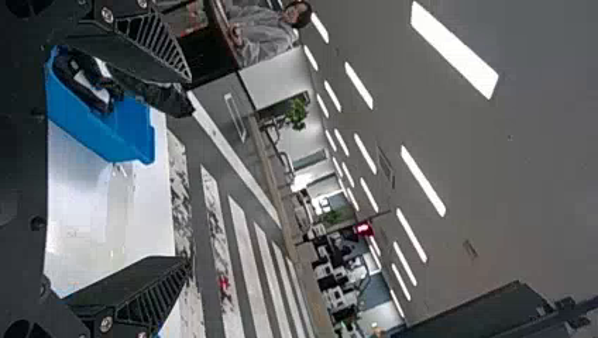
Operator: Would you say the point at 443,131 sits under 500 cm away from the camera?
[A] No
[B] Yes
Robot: [B]
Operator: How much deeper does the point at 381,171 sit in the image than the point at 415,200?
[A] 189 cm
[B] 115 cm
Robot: [B]
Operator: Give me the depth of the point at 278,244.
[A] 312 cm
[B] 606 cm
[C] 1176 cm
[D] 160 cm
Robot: [B]
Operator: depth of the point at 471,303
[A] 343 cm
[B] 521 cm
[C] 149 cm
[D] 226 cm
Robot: [C]
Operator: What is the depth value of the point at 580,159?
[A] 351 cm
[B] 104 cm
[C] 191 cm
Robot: [C]
